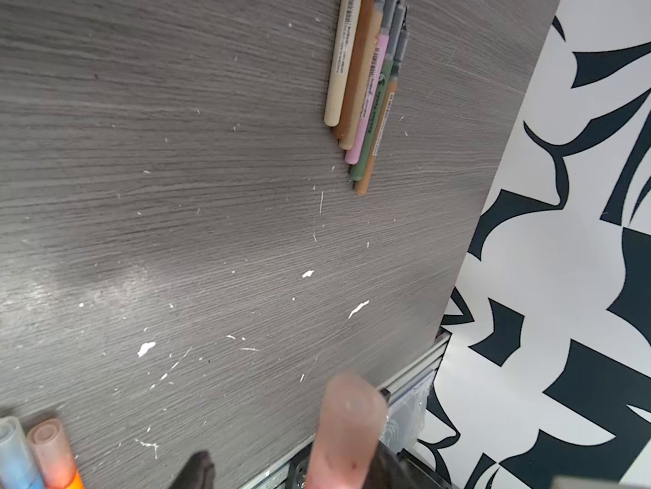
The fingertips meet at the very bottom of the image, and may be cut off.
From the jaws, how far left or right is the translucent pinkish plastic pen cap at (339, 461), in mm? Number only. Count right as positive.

+13

